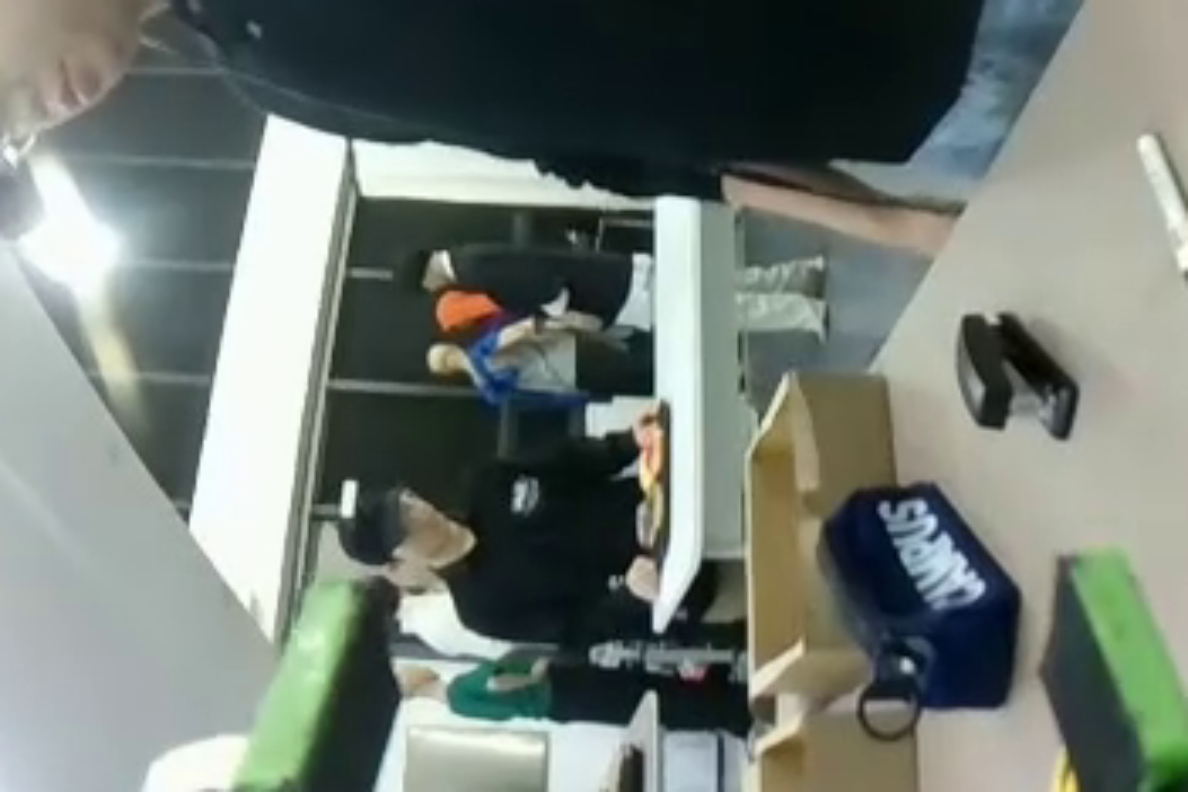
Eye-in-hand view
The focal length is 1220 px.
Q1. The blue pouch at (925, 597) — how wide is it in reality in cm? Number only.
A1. 10.6

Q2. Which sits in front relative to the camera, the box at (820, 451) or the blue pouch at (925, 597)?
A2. blue pouch

